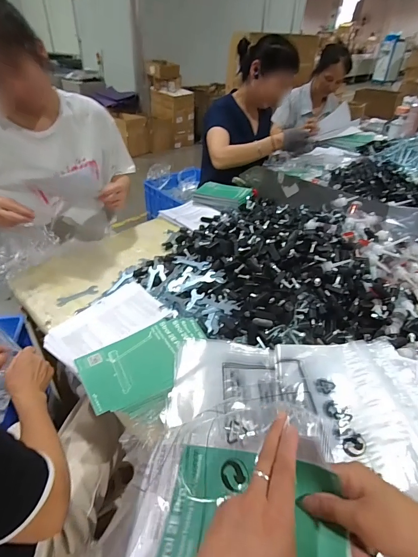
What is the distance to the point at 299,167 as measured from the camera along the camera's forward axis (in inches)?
52.85

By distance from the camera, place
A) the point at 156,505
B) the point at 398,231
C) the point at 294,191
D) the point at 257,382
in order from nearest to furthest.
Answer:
the point at 156,505 → the point at 257,382 → the point at 398,231 → the point at 294,191

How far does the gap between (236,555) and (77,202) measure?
105.2cm

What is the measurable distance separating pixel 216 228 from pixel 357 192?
0.456 metres

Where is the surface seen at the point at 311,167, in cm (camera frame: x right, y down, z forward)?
(41.3, -44.5, 133.2)

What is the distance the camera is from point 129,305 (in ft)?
2.355

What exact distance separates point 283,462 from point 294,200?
92.0 centimetres

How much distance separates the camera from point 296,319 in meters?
0.668

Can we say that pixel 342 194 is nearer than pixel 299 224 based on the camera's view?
No

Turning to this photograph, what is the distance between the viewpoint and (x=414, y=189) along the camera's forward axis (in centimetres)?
101.2

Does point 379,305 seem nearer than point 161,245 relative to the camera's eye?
Yes

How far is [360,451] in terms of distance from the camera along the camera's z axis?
0.443 meters

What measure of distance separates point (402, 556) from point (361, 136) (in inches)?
73.17

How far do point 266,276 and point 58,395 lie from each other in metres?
0.525

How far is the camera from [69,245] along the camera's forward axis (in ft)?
3.192

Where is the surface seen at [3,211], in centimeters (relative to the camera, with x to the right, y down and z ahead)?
(-47.5, -15.6, 76.7)

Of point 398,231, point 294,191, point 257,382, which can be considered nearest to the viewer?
point 257,382

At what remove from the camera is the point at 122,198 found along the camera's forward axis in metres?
1.001

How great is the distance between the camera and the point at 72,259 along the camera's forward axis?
35.61 inches

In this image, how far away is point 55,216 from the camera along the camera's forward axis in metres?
1.034

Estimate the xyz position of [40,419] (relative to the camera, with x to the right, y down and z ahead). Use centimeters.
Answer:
(-27.3, 22.7, 53.5)

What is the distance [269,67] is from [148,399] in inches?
51.39

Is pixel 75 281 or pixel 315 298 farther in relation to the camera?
pixel 75 281
